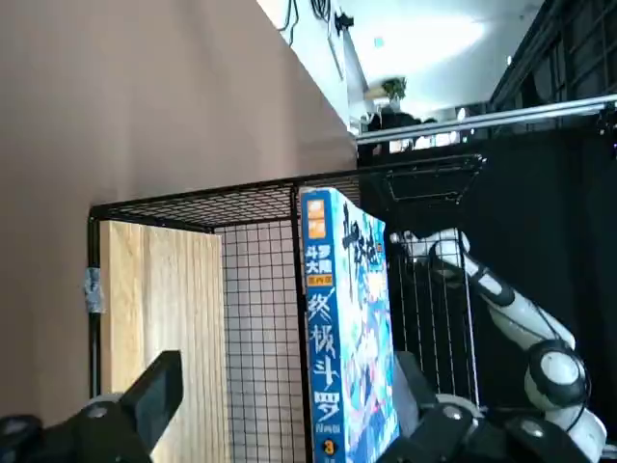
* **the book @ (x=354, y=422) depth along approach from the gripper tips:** 1.8 inches
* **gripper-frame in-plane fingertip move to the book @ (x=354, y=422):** right 1.3 inches; down 2.3 inches
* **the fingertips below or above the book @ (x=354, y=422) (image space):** above
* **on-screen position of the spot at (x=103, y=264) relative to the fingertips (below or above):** above
